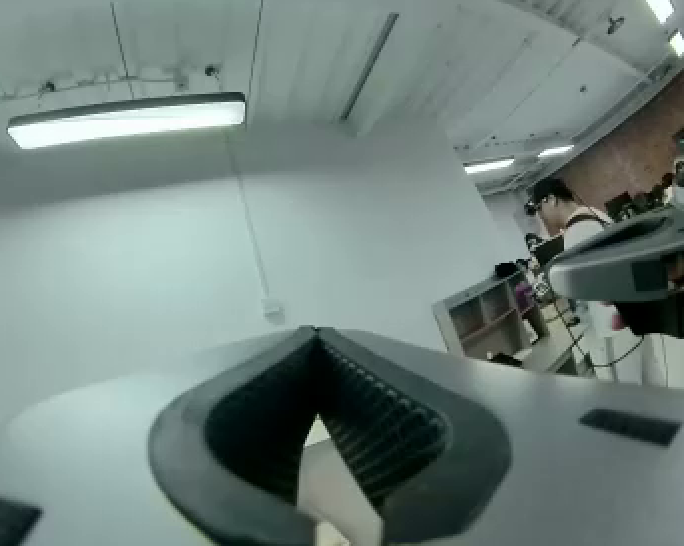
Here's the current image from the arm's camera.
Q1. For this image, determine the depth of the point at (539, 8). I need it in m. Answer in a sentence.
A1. The camera sees the point at (539, 8) at a depth of 1.395 metres.

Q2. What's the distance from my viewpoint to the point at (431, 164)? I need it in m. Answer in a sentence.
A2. From where the picture was taken, the point at (431, 164) is about 2.258 metres away.

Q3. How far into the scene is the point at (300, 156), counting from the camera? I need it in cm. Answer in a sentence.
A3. From the lens, the point at (300, 156) is about 187.3 centimetres away.

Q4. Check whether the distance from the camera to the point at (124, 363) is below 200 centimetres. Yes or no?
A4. Yes

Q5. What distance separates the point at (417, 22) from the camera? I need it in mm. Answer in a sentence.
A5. From the viewpoint of this photo, the point at (417, 22) is 1141 millimetres away.

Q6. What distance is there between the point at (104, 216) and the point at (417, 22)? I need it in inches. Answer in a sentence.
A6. The point at (104, 216) and the point at (417, 22) are 78.3 inches apart.

